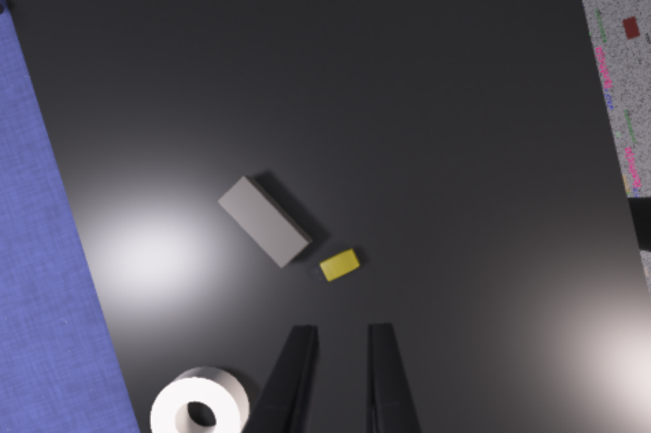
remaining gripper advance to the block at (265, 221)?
About 17.5 cm.

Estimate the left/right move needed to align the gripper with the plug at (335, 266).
2.1 cm left.

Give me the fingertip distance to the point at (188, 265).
About 24.1 cm.

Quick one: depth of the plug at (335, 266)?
About 29.1 cm.

